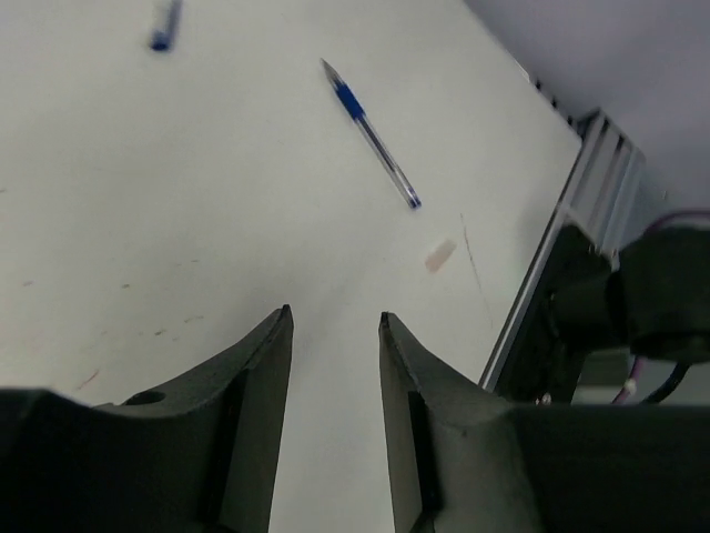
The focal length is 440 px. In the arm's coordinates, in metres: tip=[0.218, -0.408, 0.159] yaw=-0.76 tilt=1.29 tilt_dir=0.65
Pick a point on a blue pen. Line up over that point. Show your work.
Blue pen: at (356, 111)
Spot straight below the gripper: (237, 368)
Offset right in the picture ≈ 0.067 m
Offset up in the picture ≈ 0.203 m
Picture right, in the arm's axes = (cos(yaw), sin(yaw)) = (cos(-0.76), sin(-0.76)) = (0.725, -0.689)
Picture up, in the arm's axes = (-sin(yaw), cos(yaw)) = (0.689, 0.725)
Move = offset right × picture right + offset up × picture up = 0.067 × (0.725, -0.689) + 0.203 × (0.689, 0.725) = (0.188, 0.101) m
Goal = tip + move = (0.218, -0.408) + (0.188, 0.101) = (0.406, -0.307) m
Distance to move = √(0.188² + 0.101²) = 0.213 m
Lined up to begin with (within 0.02 m)? 0.213 ≥ 0.02, so no
